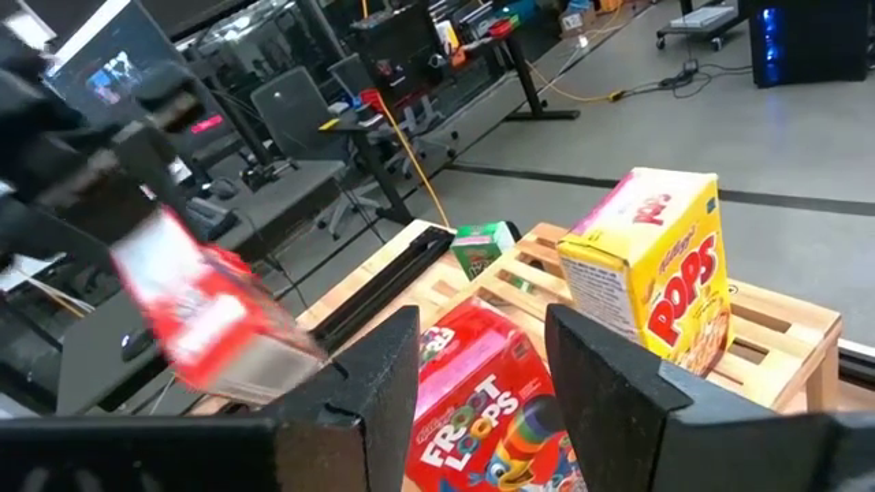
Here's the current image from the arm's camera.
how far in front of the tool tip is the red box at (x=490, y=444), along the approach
approx. 5.3 cm
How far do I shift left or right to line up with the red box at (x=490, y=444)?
right 0.9 cm
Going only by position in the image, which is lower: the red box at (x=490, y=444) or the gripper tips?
the red box at (x=490, y=444)
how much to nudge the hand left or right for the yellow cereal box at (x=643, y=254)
right 7.4 cm
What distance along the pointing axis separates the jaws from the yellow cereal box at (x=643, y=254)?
approx. 8.0 cm
